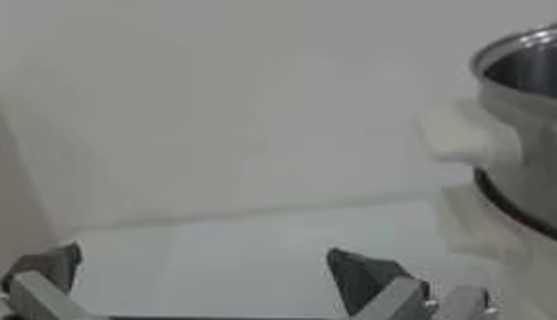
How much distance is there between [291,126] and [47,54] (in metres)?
0.299

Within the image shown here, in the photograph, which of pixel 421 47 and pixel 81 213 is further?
pixel 81 213

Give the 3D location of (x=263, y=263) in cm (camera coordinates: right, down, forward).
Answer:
(-1.9, 10.4, 66.3)

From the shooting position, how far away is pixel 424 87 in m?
0.727

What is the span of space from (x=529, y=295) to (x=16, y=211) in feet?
1.979

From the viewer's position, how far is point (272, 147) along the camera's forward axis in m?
0.746

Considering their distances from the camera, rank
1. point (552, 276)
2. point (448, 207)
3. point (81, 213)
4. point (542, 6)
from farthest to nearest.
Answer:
point (81, 213) → point (542, 6) → point (448, 207) → point (552, 276)

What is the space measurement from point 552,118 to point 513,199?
68 millimetres

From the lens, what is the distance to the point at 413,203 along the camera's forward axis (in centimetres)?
74.4

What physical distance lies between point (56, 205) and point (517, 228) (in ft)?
1.855

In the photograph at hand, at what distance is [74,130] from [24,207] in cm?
12.4

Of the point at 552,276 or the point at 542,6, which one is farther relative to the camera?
the point at 542,6

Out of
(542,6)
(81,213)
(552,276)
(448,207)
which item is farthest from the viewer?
(81,213)

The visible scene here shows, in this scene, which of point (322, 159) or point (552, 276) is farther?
point (322, 159)

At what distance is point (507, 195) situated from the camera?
0.387 m

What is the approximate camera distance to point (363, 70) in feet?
2.363

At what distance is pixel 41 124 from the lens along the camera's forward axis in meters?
0.736

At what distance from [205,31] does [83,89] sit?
0.161 metres

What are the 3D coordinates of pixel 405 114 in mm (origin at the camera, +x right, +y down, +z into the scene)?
(139, -52, 736)

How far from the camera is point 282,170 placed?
755mm

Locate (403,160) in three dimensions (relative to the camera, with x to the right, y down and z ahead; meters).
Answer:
(0.138, -0.001, 0.753)

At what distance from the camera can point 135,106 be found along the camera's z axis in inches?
28.76

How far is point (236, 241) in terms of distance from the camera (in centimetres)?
70.7
